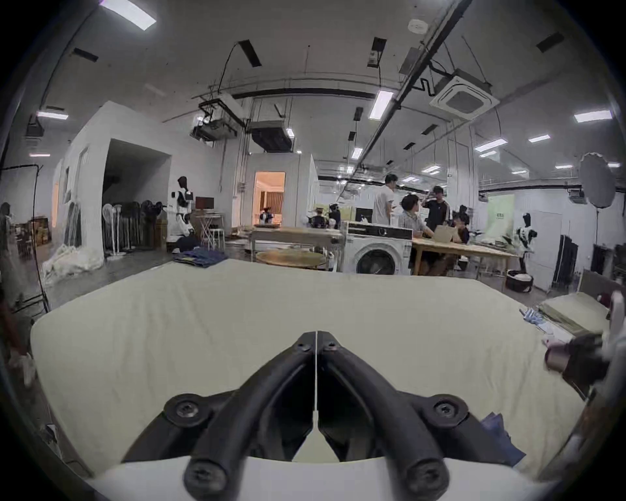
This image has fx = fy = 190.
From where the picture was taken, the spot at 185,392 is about 0.200 metres away.
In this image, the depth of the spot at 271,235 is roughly 1.600 metres.
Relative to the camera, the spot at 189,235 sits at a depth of 3.123 metres.
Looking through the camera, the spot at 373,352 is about 0.378 metres away.
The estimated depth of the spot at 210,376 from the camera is 0.255 metres.
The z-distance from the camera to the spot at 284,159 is 6.006 metres.
